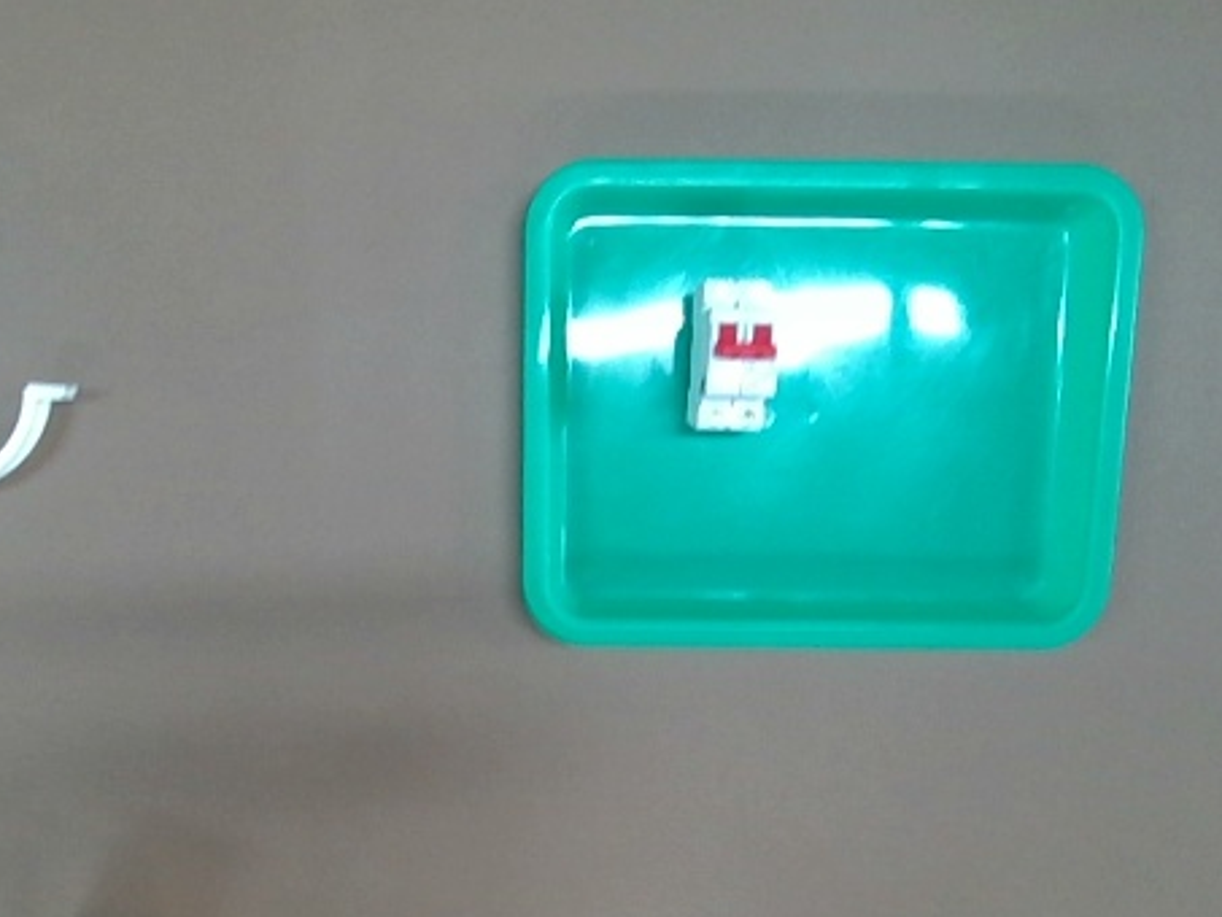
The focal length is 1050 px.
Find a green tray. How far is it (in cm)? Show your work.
Location: (923, 503)
Edge pixels: (524, 404), (1126, 404)
Size in pixels = 1126 - 524 = 602 px
Physical size: about 33.3 cm
Depth = focal length * physical size / size in pixels = 1050 * 33.3 / 602 = 58.1 cm
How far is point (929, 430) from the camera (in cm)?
60.1
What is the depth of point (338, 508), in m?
0.611
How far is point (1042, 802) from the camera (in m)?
0.635
